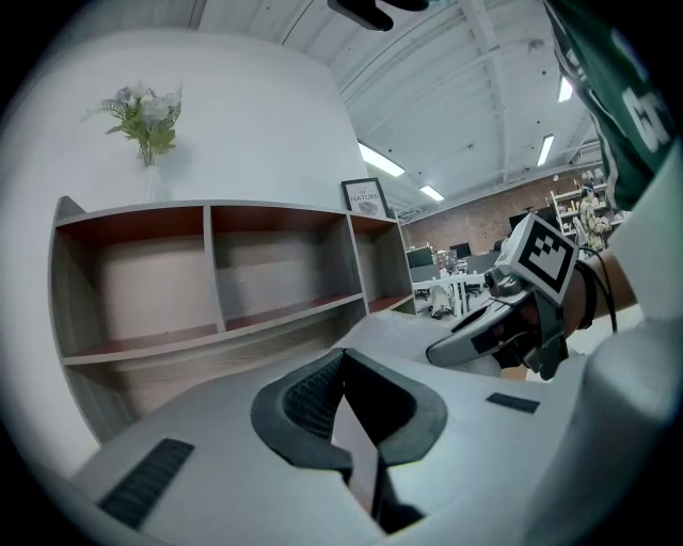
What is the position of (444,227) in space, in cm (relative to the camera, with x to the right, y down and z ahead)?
(325.6, -142.3, 458.6)

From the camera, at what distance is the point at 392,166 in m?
2.08

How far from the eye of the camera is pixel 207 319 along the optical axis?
289 millimetres

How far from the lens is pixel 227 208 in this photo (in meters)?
0.25

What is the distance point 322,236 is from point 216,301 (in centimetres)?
36.6

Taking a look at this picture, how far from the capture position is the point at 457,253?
167.78 inches

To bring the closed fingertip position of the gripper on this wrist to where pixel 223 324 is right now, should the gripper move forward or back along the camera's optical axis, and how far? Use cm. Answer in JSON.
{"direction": "forward", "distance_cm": 10.5}

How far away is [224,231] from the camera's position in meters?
0.33

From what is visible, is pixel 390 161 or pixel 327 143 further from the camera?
pixel 390 161

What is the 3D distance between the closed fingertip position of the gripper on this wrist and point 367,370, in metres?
0.03

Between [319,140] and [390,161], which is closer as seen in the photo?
[319,140]

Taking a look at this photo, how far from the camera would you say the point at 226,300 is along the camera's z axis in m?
0.32

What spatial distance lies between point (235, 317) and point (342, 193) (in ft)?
1.89

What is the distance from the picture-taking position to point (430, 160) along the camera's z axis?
260.7 cm

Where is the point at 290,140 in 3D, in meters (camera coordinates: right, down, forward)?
(-0.200, -0.504, 0.498)

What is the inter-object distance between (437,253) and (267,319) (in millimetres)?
2924

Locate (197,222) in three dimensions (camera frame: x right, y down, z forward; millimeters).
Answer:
(-291, -99, 250)

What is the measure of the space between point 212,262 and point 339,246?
0.32m

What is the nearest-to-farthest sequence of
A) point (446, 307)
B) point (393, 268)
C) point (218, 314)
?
point (218, 314)
point (393, 268)
point (446, 307)

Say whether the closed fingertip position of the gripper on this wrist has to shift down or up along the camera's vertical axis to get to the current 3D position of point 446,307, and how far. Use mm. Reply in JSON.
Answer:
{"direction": "down", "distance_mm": 648}

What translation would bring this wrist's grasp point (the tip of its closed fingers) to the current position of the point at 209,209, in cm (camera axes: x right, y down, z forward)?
(-23.6, -16.0, 10.9)

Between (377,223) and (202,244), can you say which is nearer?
(202,244)

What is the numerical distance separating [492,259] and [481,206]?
130.27 inches

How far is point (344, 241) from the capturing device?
17.40 inches

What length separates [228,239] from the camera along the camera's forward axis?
13.55 inches

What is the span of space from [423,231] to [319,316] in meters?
5.55

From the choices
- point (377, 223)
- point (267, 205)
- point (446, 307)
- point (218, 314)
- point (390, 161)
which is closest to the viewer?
point (218, 314)
